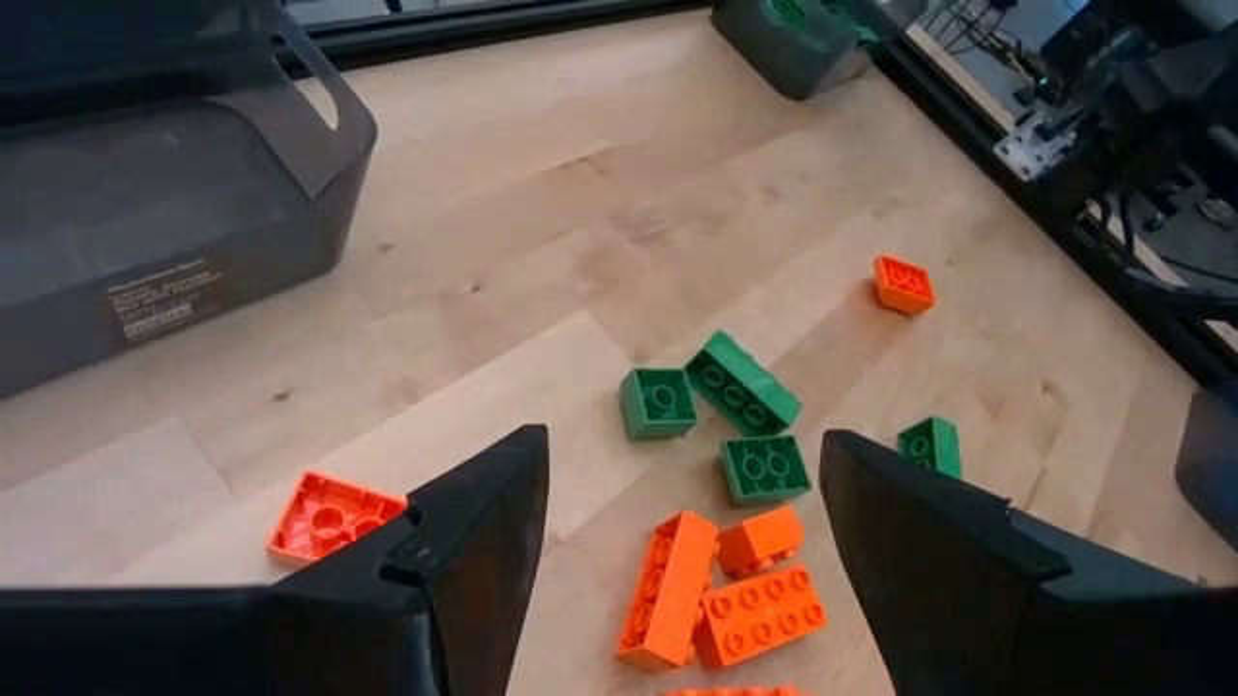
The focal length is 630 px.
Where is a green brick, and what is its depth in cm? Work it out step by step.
Location: (732, 383)
Endpoints: (701, 352), (782, 428)
Size in pixels = √((782 − 701)² + (428 − 352)²) = 111 px
Actual size ≈ 6.3 cm
Depth = focal length × actual size / size in pixels = 630 × 6.3 / 111 = 35.8 cm
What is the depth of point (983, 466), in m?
0.438
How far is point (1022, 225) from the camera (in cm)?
65.2
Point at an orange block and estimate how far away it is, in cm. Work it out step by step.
Location: (766, 609)
Endpoints: (742, 582), (768, 649)
Size in pixels = √((768 − 742)² + (649 − 582)²) = 72 px
Actual size ≈ 3.1 cm
Depth = focal length × actual size / size in pixels = 630 × 3.1 / 72 = 27.1 cm
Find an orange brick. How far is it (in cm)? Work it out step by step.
Location: (763, 540)
Endpoints: (720, 560), (799, 524)
Size in pixels = √((799 − 720)² + (560 − 524)²) = 87 px
Actual size ≈ 4.3 cm
Depth = focal length × actual size / size in pixels = 630 × 4.3 / 87 = 31.1 cm
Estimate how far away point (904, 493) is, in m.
0.078
